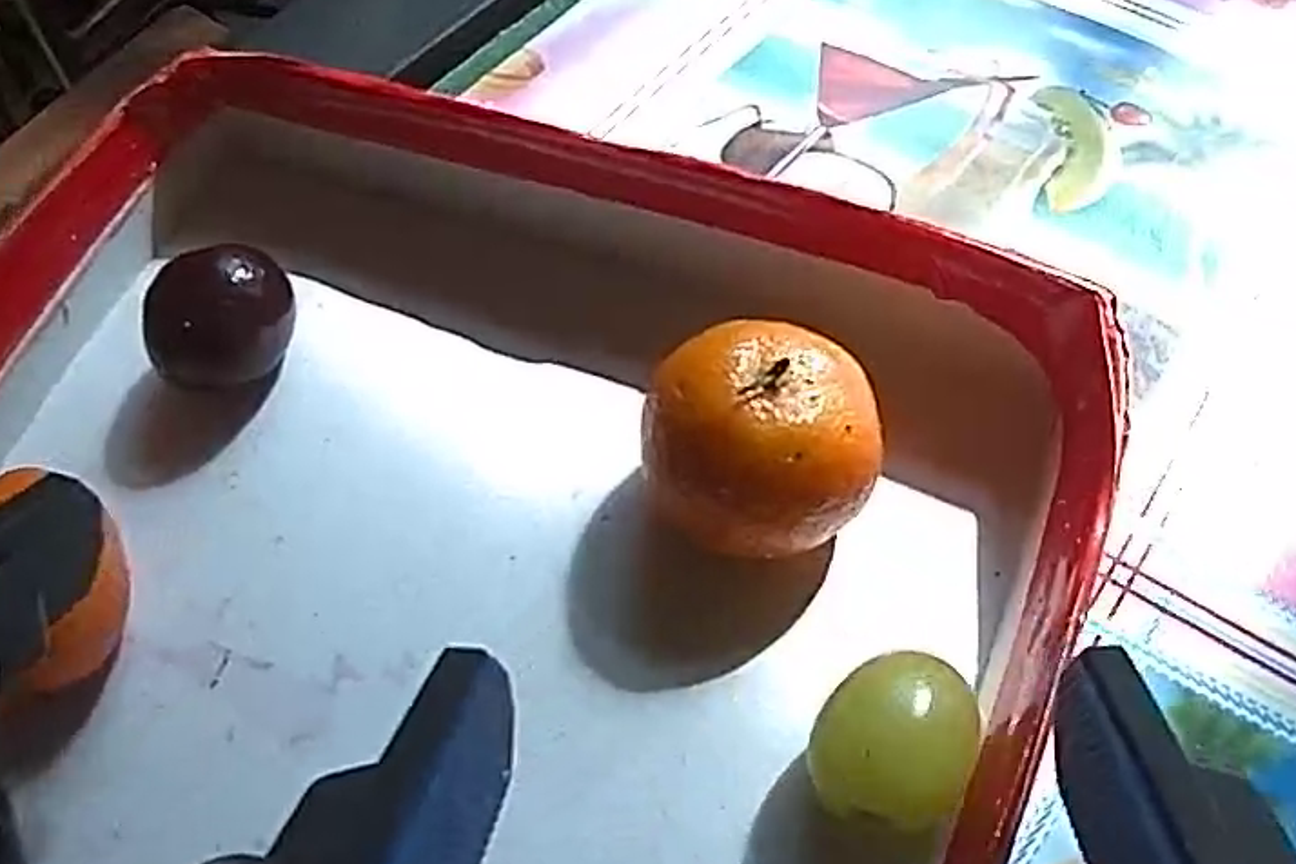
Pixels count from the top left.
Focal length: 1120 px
After rotating this photo by 180 degrees, is the grape at (892, 737) to the right or left of the dark plum? left
If I crop a thin strip at a time from the left side, which of the grape at (892, 737) or the dark plum stays in the picture longer? the grape
